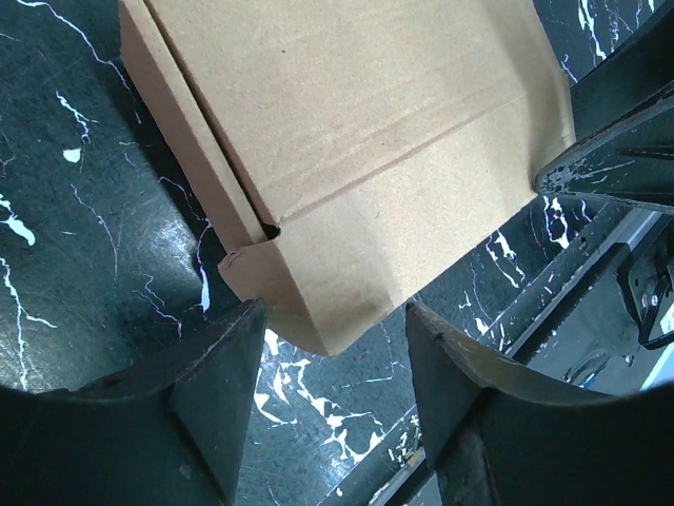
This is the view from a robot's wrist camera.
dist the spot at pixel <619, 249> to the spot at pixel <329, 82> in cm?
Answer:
32.5 cm
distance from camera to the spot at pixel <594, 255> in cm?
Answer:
35.6 cm
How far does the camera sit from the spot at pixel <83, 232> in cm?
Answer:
15.6 cm
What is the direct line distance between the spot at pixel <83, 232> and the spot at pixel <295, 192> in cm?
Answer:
8.7 cm
